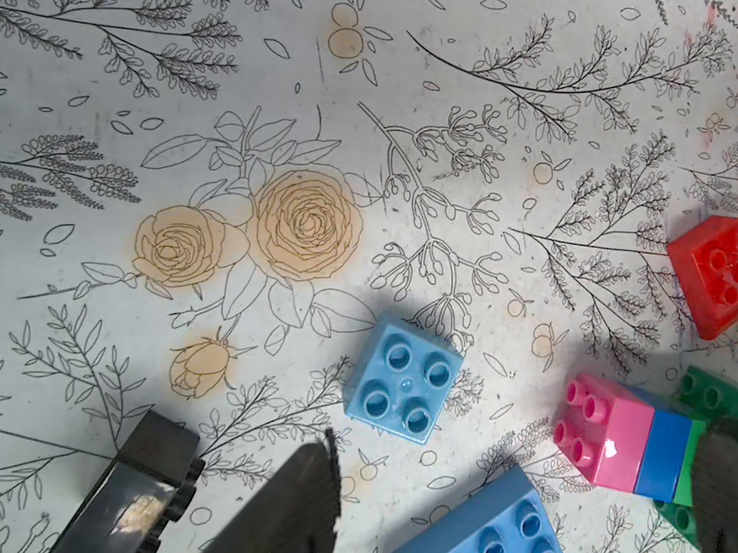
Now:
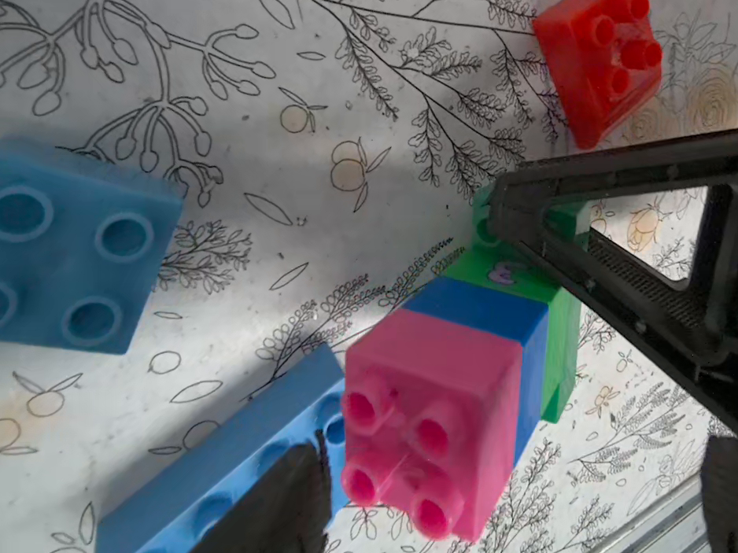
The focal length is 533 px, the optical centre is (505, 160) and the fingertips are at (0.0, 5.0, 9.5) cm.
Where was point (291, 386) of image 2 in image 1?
[495, 492]
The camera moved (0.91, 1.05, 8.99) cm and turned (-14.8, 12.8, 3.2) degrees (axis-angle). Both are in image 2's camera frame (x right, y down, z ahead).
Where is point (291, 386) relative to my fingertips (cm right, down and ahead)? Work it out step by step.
Match in image 1: (495, 492)
Lens distortion: small
Corrected for the turn = (495, 492) rotated by (14.8, -12.8, -3.2) degrees = (394, 332)
Disparity in x = 394 − 291 = 103 px
Pixels from centre = 394 − 505 = -111 px
Depth = (focal length × move right − pixels from centre × move ahead) / disparity = (533 × 0.91 − (-111) × 8.99) / 103 = (485.03 − (-997.89)) / 103 = 1482.92 / 103 = 14.4 cm
Right of the camera ≈ -5.8 cm
Down from the camera ≈ 5.7 cm
Offset = (right, down, depth) − fingertips = (-5.8, 5.7, 14.4) − (0.0, 5.0, 9.5) = (-5.8, 0.7, 4.9) cm
Between the fingers? no
